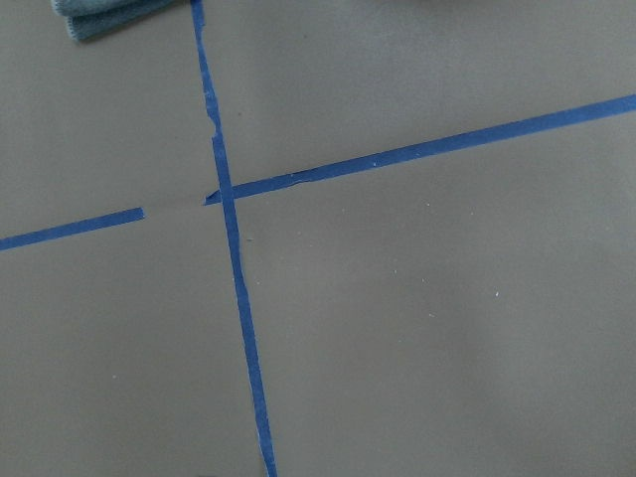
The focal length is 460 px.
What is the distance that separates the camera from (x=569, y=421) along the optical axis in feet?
0.955

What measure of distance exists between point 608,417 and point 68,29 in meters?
0.486

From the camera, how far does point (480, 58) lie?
309 mm

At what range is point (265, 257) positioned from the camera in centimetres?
34.0

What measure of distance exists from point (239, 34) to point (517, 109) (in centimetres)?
20.8

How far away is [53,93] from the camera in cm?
38.7

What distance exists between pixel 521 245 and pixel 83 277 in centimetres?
33.4

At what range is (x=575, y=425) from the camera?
0.953ft

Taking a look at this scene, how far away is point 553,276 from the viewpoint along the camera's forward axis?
0.295 m

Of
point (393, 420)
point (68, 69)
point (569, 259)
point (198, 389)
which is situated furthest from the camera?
point (68, 69)

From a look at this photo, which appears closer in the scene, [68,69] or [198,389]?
[198,389]

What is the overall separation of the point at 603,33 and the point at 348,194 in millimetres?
192

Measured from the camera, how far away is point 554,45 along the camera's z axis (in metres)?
0.298

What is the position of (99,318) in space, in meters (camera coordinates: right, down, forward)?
(-0.178, 0.066, 0.372)

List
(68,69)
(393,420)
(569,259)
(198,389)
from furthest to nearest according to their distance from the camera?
(68,69), (198,389), (393,420), (569,259)

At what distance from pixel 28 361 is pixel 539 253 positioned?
409 mm

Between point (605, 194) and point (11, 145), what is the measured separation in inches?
18.18

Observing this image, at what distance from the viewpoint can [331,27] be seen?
0.333 metres

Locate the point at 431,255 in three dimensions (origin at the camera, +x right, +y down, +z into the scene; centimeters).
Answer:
(7.7, 1.3, 31.3)

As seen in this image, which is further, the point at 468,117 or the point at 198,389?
the point at 198,389

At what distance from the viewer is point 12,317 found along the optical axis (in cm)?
39.1

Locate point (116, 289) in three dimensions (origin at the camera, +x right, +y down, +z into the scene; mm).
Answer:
(-162, 42, 369)
